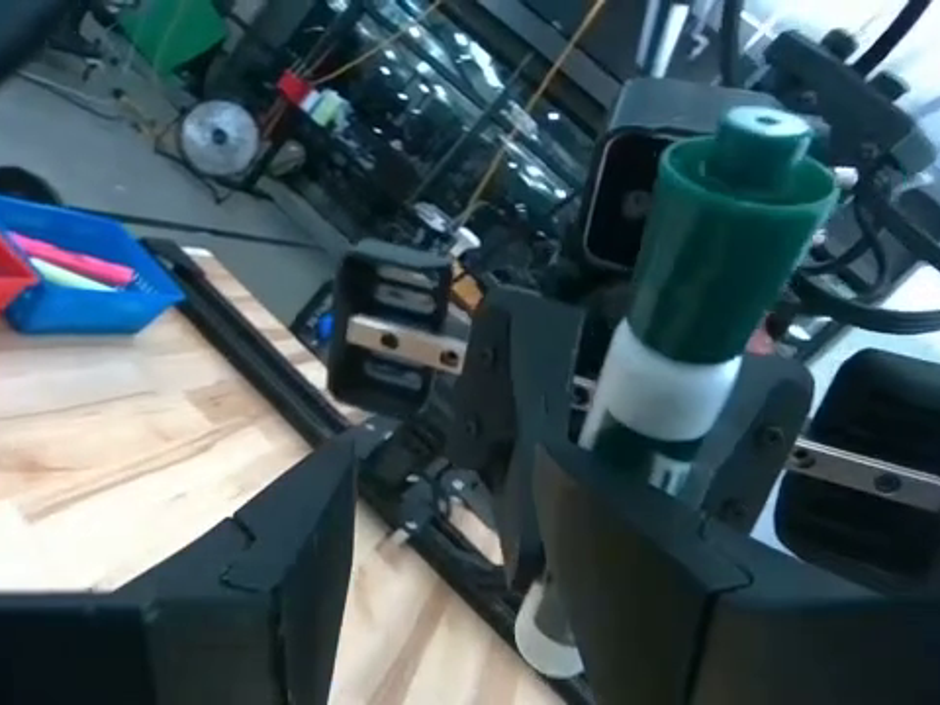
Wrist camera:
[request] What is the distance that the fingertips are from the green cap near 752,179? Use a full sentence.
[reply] The distance separating the green cap near 752,179 from the fingertips is 63mm.
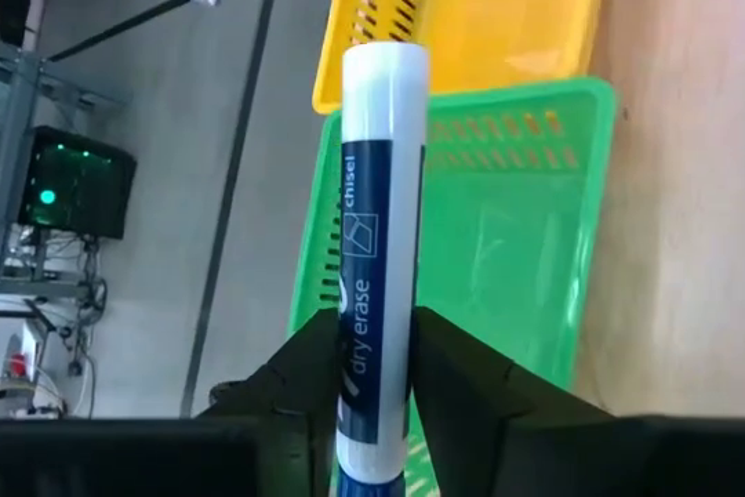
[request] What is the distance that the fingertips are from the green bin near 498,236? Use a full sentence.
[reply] The distance separating the green bin near 498,236 from the fingertips is 108mm.
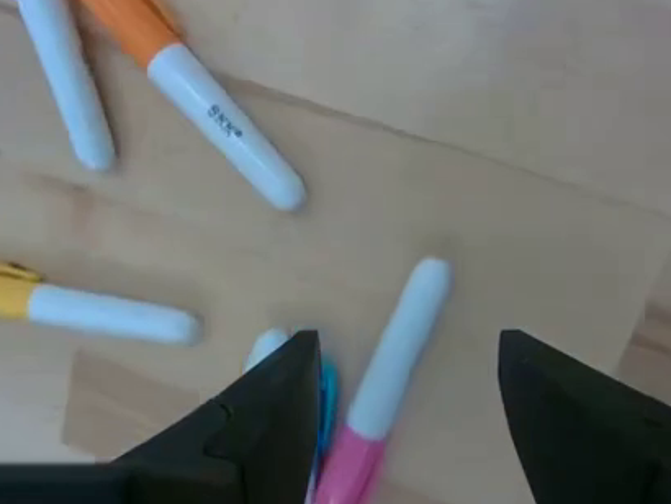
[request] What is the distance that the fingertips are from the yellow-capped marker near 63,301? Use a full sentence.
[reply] The distance separating the yellow-capped marker near 63,301 from the fingertips is 110mm.
